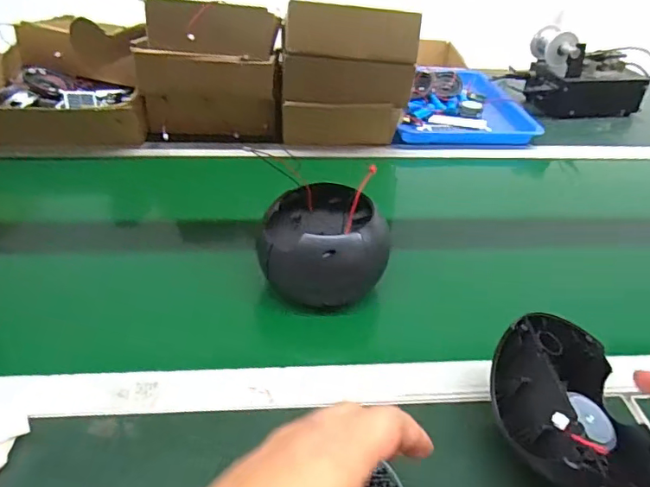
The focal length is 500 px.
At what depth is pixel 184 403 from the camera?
402mm

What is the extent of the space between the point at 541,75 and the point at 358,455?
891 millimetres

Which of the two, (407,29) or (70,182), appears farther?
(70,182)

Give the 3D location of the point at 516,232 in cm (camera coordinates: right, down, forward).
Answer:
(42.8, -2.4, 112.1)

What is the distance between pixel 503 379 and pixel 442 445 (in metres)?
0.070

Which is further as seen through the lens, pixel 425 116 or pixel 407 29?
pixel 425 116

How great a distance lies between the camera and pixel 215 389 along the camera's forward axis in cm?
41.1

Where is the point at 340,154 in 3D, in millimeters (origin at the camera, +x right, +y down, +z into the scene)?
(23, -138, 772)

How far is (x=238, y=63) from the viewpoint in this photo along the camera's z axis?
68.9 cm

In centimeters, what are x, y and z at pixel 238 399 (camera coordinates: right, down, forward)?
(-7.0, 12.7, 40.7)

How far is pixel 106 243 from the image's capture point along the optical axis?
0.864 m

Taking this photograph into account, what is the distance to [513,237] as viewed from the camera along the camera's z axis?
1.127 metres

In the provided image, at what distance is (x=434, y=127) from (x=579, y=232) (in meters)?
0.434

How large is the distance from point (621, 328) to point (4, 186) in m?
1.149

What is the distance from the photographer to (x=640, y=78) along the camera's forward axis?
0.910 metres

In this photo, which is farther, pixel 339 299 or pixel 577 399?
pixel 339 299

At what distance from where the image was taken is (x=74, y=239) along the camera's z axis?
847 millimetres

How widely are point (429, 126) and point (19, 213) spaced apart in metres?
0.679

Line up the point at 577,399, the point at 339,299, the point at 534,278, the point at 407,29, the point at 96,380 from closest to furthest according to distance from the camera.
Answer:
the point at 577,399
the point at 96,380
the point at 339,299
the point at 407,29
the point at 534,278

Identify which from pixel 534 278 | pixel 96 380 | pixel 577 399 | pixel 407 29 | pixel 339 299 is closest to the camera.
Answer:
pixel 577 399

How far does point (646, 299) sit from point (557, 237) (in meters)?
0.201

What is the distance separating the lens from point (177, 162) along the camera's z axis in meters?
0.796

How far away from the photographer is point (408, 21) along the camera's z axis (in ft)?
2.222
